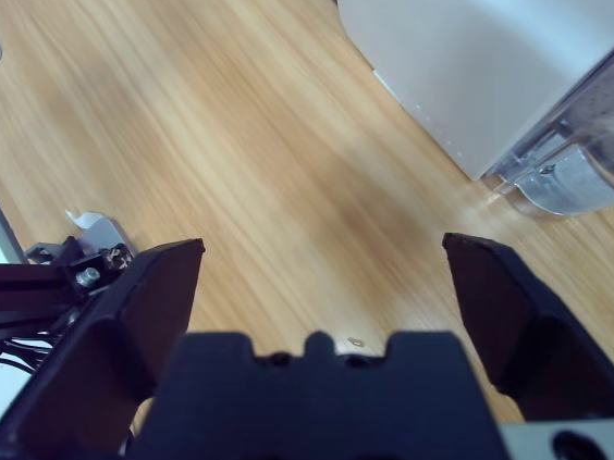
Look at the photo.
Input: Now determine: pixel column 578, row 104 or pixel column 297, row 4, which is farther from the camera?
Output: pixel column 297, row 4
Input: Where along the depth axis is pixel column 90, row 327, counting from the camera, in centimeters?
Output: ~6.8 centimeters
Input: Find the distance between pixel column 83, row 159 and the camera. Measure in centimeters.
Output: ~34.5 centimeters
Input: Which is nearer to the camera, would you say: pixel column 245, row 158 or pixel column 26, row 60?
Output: pixel column 245, row 158
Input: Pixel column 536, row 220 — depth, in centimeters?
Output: ~24.4 centimeters
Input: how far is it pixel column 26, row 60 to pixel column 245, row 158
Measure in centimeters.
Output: ~29.8 centimeters
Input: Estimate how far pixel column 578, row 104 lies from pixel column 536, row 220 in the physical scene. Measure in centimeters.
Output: ~13.7 centimeters
